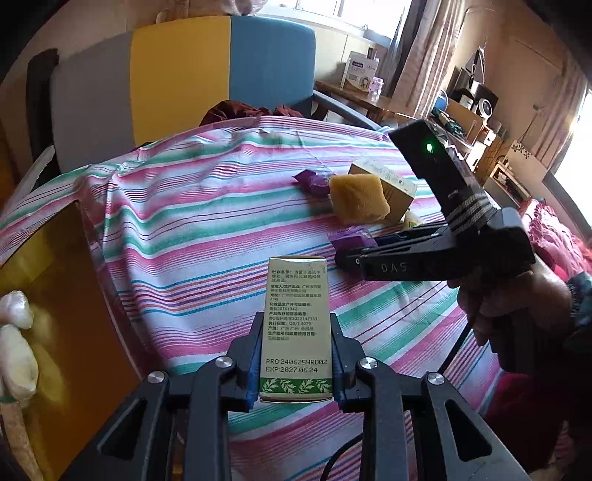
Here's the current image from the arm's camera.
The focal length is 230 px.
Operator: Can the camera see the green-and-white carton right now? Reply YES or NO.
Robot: YES
